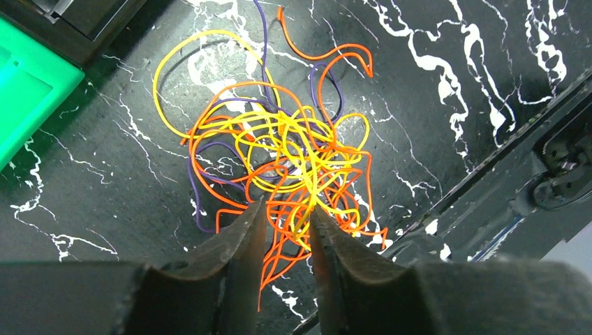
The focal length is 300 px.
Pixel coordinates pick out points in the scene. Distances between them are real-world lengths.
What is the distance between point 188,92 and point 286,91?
0.227 feet

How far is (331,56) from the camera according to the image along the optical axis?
226 mm

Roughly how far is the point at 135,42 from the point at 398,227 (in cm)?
24.5

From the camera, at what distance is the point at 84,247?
204mm

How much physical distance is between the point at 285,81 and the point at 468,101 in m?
0.163

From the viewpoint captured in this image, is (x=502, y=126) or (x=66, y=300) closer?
(x=66, y=300)

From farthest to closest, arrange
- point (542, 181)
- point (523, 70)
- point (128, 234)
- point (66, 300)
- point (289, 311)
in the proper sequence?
point (542, 181)
point (523, 70)
point (289, 311)
point (128, 234)
point (66, 300)

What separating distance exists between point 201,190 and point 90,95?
0.307ft

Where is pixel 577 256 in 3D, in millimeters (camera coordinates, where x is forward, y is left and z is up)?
(319, -307, -92)

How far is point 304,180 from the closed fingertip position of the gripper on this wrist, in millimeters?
85

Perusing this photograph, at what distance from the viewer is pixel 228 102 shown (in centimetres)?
21.4

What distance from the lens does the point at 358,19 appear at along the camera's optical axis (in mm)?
227

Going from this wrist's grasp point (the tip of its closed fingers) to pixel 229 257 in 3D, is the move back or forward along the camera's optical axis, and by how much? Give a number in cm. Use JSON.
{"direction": "back", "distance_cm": 7.2}

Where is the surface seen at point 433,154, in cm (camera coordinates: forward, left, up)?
(25.9, -12.3, 1.4)

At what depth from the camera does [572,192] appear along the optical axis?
29.6 centimetres

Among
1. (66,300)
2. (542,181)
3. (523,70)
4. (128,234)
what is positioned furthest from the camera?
(542,181)

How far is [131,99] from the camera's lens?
0.199 m

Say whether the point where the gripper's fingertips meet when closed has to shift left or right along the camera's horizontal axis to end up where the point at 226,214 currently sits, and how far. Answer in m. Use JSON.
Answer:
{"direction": "left", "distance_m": 0.045}

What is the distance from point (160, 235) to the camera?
215mm

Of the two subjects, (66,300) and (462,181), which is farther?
(462,181)

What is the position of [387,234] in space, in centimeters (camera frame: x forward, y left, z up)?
(25.9, -8.3, -5.5)

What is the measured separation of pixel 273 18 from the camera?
21.3cm

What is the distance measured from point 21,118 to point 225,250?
150 mm

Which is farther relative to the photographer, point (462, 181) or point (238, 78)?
point (462, 181)

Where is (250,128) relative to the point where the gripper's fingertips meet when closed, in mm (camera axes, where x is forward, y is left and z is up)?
(67, 27, 48)

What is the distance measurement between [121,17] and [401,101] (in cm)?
20.2

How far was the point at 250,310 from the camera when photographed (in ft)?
0.307
